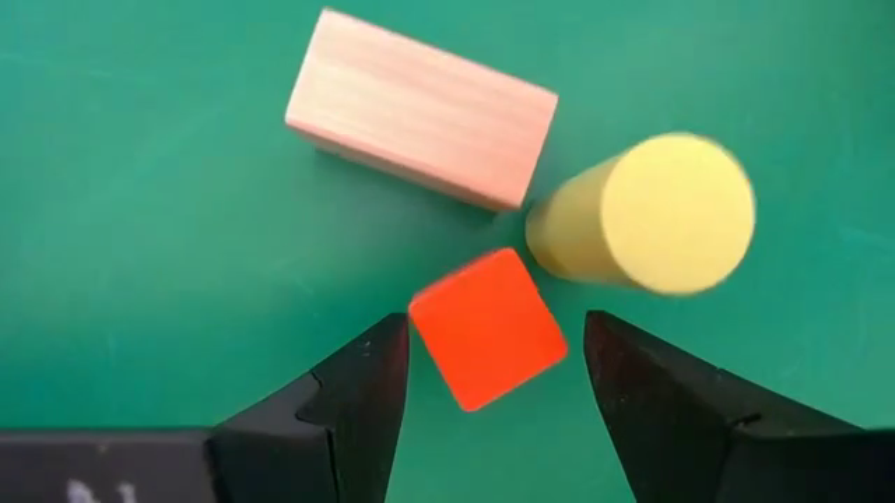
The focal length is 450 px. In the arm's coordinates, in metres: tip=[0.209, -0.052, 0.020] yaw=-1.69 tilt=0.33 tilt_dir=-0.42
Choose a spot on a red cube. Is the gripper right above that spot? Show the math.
Red cube: pixel (488, 326)
Where the gripper would land: (493, 334)
Offset right in the image ≈ -0.003 m
Offset up in the image ≈ 0.004 m
Image right, in the arm's axes = (cos(yaw), sin(yaw)) = (cos(-1.69), sin(-1.69)) = (-0.119, -0.993)
Image up, in the arm's axes = (-sin(yaw), cos(yaw)) = (0.993, -0.119)
Move = offset right × image right + offset up × image up = -0.003 × (-0.119, -0.993) + 0.004 × (0.993, -0.119) = (0.004, 0.003) m
New position = tip + move = (0.209, -0.052) + (0.004, 0.003) = (0.213, -0.049) m
Length of the move = √(0.004² + 0.003²) = 0.005 m
Lined up (within 0.02 m)? 0.005 < 0.02, so yes
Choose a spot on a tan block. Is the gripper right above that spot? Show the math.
Tan block: pixel (418, 126)
Where the gripper would land: (493, 334)
Offset right in the image ≈ -0.018 m
Offset up in the image ≈ 0.048 m
Image right, in the arm's axes = (cos(yaw), sin(yaw)) = (cos(-1.69), sin(-1.69)) = (-0.119, -0.993)
Image up, in the arm's axes = (-sin(yaw), cos(yaw)) = (0.993, -0.119)
Move = offset right × image right + offset up × image up = -0.018 × (-0.119, -0.993) + 0.048 × (0.993, -0.119) = (0.050, 0.012) m
New position = tip + move = (0.209, -0.052) + (0.050, 0.012) = (0.259, -0.040) m
Length of the move = √(0.050² + 0.012²) = 0.051 m
Lined up (within 0.02 m)? 0.051 ≥ 0.02, so no
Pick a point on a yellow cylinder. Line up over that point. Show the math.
Yellow cylinder: pixel (646, 211)
Where the gripper would land: (493, 334)
Offset right in the image ≈ 0.021 m
Offset up in the image ≈ 0.027 m
Image right, in the arm's axes = (cos(yaw), sin(yaw)) = (cos(-1.69), sin(-1.69)) = (-0.119, -0.993)
Image up, in the arm's axes = (-sin(yaw), cos(yaw)) = (0.993, -0.119)
Move = offset right × image right + offset up × image up = 0.021 × (-0.119, -0.993) + 0.027 × (0.993, -0.119) = (0.024, -0.024) m
New position = tip + move = (0.209, -0.052) + (0.024, -0.024) = (0.233, -0.076) m
Length of the move = √(0.024² + (-0.024)²) = 0.034 m
Lined up to begin with (within 0.02 m)? 0.034 ≥ 0.02, so no
